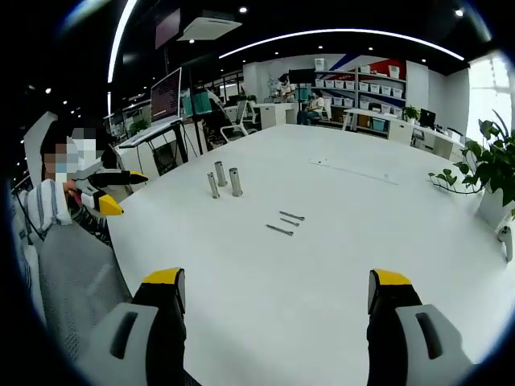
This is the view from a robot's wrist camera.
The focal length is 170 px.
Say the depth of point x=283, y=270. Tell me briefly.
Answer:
Around 0.22 m.
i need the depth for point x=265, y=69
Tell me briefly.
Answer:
Somewhere near 4.86 m.
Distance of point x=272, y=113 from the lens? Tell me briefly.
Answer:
3.20 m or so.
